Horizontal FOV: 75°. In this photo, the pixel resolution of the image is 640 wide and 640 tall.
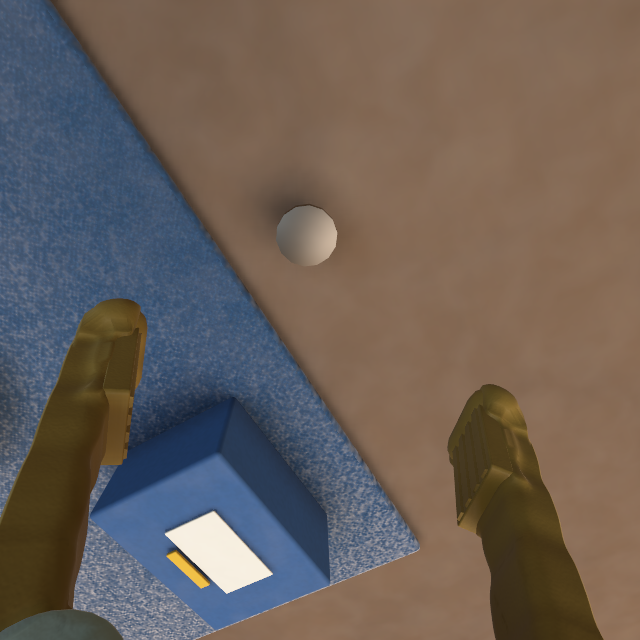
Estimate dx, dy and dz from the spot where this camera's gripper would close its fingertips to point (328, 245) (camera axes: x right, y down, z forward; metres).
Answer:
(0.010, -0.073, 0.166)

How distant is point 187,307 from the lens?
354 millimetres

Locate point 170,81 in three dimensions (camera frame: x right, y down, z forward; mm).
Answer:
(-107, -171, 299)

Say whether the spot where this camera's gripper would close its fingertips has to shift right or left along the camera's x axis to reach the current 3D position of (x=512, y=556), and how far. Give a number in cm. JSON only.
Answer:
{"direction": "right", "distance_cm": 4.3}

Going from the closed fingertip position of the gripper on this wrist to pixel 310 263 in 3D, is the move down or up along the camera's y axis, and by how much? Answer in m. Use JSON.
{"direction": "up", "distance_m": 0.061}

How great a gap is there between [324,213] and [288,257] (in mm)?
41

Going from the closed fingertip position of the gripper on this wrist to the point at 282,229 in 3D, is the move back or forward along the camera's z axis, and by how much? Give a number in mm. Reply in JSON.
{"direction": "forward", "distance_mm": 160}

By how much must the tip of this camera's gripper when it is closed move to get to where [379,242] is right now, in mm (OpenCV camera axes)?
(53, -85, 216)

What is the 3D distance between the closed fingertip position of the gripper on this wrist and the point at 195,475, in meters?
0.235

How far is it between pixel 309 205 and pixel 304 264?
0.042 metres

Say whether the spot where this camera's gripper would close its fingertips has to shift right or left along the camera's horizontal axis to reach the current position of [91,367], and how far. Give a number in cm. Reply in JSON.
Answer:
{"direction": "left", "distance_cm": 4.9}

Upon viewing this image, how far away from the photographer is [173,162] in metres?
0.321

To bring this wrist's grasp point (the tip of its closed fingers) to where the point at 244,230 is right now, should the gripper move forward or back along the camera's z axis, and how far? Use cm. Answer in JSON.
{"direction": "forward", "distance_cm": 20.9}

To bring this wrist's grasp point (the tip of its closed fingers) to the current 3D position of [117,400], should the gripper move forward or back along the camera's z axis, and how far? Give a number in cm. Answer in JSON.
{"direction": "back", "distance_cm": 4.4}

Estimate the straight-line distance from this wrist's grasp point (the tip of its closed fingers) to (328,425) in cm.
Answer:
28.6

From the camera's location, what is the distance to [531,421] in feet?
1.408

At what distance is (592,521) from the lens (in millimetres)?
490

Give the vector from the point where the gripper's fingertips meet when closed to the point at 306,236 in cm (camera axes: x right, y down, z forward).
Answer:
(-0.6, -7.9, 16.0)

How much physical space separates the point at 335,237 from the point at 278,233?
0.041 meters

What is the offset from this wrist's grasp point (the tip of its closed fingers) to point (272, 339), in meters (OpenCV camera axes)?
(-0.038, -0.002, 0.234)
